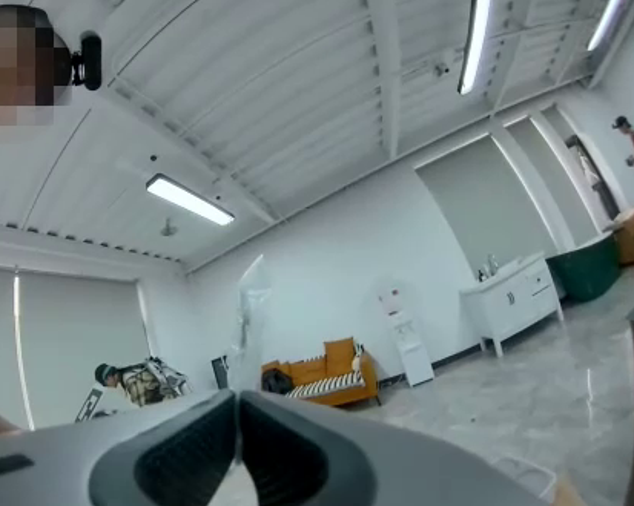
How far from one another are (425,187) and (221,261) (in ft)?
11.27

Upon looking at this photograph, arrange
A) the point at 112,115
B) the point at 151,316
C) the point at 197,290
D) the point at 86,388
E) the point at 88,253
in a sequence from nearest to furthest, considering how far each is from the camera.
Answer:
1. the point at 112,115
2. the point at 86,388
3. the point at 88,253
4. the point at 151,316
5. the point at 197,290

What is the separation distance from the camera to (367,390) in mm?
2366

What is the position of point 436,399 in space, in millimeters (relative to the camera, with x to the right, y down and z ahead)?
(1259, 1363, 2036)

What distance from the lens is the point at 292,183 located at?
3.25 m

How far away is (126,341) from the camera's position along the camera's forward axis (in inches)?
90.07

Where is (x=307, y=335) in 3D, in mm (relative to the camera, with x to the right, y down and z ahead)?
(-99, 1192, 3290)

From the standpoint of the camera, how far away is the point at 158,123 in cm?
146.4

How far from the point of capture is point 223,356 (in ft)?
10.64

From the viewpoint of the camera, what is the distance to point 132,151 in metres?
1.53

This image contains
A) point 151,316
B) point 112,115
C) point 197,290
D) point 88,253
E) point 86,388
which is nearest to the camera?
point 112,115

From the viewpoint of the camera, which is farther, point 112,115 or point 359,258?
point 359,258

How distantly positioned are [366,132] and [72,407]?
4.84 m

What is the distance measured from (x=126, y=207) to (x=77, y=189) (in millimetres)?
617

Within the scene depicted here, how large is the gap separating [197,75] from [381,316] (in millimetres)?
3280

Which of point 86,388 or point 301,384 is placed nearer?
point 86,388

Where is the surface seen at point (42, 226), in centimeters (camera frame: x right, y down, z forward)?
(-288.6, -41.9, 137.8)

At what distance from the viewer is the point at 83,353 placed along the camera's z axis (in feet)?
5.38

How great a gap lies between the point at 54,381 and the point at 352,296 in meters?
3.88

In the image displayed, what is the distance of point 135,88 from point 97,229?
6.101ft

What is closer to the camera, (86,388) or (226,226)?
(86,388)

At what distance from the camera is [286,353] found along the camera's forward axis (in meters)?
3.29

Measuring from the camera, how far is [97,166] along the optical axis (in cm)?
140.1
